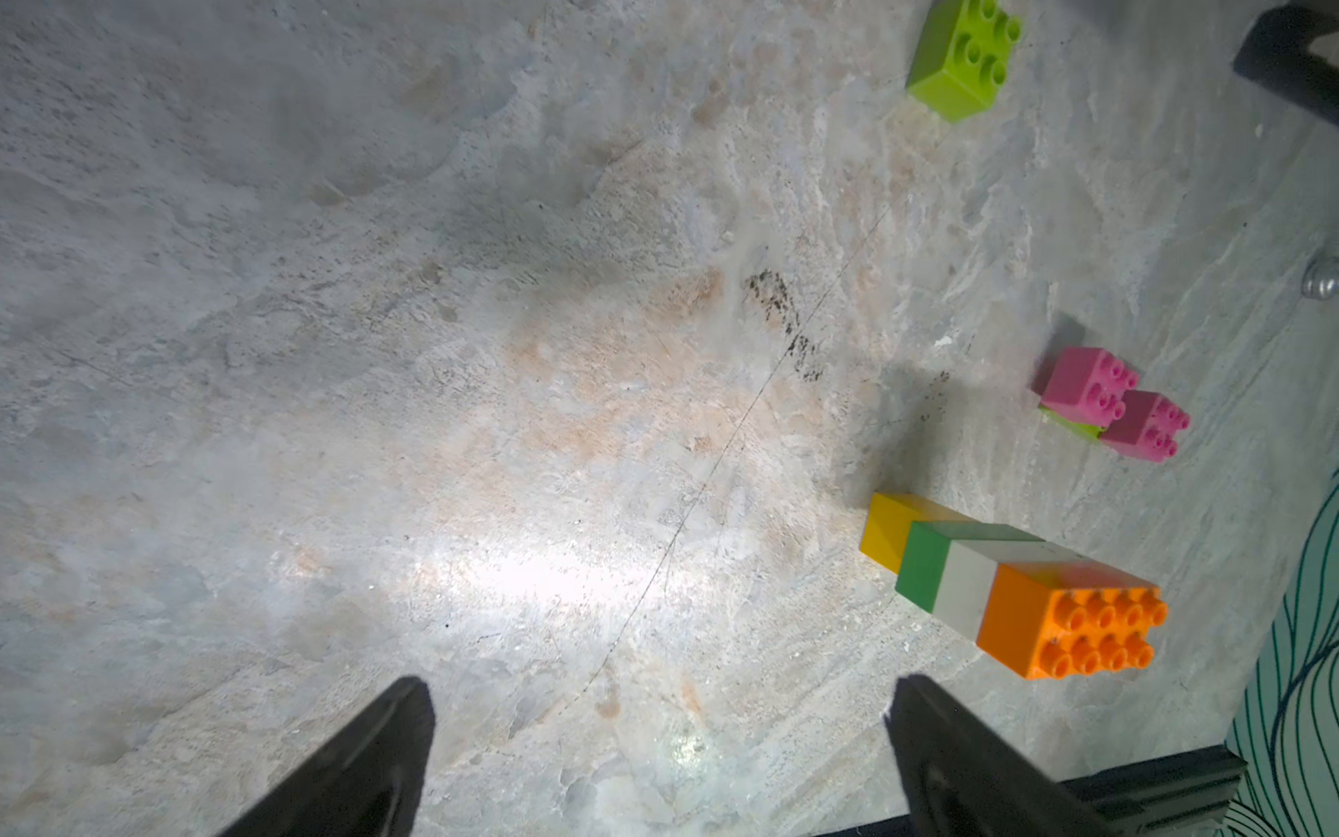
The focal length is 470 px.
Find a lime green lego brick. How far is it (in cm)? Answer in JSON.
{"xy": [969, 36], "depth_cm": 19.1}
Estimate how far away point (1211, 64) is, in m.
0.271
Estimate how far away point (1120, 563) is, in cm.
34.9
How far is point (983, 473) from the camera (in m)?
0.276
